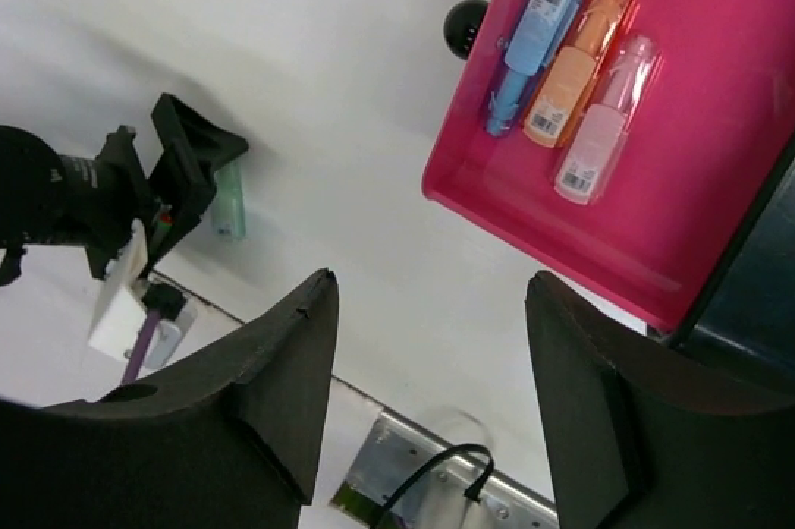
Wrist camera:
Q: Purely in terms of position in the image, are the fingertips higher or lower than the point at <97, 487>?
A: The fingertips are higher in the image.
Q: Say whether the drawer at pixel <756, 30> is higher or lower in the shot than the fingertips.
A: The drawer at pixel <756, 30> is higher in the shot.
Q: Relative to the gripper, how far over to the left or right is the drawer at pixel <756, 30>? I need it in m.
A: 0.140 meters right or so.
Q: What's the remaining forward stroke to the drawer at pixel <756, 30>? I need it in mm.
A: That'd be 135 millimeters.
